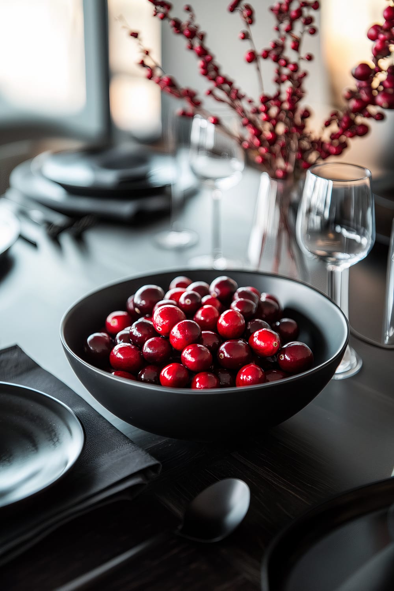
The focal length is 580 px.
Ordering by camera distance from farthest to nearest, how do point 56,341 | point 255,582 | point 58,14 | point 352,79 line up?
point 58,14 > point 352,79 > point 56,341 > point 255,582

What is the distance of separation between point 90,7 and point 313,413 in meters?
2.62

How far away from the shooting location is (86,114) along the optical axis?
2.97 m

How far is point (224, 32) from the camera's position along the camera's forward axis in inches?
95.1

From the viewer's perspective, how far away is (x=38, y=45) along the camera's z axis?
2.69 m

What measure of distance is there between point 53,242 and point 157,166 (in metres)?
0.35

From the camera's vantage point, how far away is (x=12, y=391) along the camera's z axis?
23.0 inches

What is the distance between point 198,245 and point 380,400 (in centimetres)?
54

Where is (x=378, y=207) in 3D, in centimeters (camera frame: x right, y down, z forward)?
(34, -16, 108)

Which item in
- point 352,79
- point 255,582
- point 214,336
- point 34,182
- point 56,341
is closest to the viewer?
point 255,582

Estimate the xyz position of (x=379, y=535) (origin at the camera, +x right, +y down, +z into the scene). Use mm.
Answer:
(147, 194, 468)

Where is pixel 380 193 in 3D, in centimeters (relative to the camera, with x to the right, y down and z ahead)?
(38, -21, 119)

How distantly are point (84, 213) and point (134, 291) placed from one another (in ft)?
1.69

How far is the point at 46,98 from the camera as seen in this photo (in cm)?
284

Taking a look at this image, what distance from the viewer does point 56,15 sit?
105 inches

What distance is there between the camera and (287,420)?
2.09 ft

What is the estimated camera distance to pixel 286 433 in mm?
621

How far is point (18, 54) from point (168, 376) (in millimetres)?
2512

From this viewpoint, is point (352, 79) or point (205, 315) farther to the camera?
point (352, 79)

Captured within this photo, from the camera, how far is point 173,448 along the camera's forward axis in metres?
0.60

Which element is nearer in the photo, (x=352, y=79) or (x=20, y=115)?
(x=352, y=79)

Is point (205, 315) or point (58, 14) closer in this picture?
point (205, 315)

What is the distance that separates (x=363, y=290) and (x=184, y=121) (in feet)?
1.48
